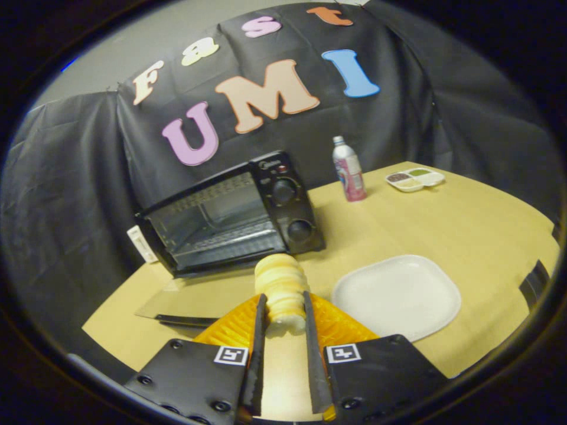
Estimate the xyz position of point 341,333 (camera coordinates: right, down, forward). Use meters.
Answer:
(0.030, 0.071, 0.078)

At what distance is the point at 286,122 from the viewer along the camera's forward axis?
0.67 metres

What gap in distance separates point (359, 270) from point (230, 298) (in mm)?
213

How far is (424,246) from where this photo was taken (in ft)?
0.81

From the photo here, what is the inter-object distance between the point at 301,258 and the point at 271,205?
0.415 feet

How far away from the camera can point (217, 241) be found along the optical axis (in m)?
0.40

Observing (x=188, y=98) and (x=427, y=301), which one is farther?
(x=188, y=98)

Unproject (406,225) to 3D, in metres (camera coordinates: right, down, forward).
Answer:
(0.238, 0.026, 0.321)

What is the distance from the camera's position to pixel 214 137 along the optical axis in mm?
732

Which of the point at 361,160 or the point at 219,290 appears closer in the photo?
the point at 219,290

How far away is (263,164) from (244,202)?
0.26 metres

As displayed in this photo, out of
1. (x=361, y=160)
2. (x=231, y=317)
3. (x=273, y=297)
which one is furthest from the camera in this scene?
(x=361, y=160)

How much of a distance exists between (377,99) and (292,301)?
83.0 cm

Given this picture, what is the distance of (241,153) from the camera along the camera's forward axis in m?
0.75

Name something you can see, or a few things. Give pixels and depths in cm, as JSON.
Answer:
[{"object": "black toaster oven", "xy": [235, 215], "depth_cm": 52.9}, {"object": "empty white plate", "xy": [397, 294], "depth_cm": 18.6}, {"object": "tan table", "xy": [435, 224], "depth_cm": 28.2}, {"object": "white plug block", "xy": [142, 244], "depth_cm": 54.7}, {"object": "pink bottle", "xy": [348, 171], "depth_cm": 46.3}, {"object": "small white divided dish", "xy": [415, 179], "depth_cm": 45.5}]

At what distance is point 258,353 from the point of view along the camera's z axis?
6.4cm

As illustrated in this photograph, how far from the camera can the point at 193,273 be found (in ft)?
1.16

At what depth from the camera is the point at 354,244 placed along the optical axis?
328 mm
